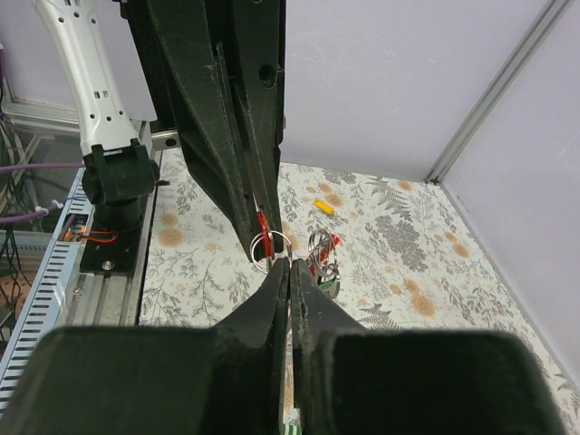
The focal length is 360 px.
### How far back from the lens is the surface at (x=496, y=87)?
82.0 cm

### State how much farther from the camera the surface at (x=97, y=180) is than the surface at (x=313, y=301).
35.0 cm

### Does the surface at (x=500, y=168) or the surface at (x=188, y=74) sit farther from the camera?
the surface at (x=500, y=168)

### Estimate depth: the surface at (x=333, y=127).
85.0 cm

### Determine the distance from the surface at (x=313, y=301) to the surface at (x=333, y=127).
79.8 cm

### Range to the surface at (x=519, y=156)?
77.0 cm

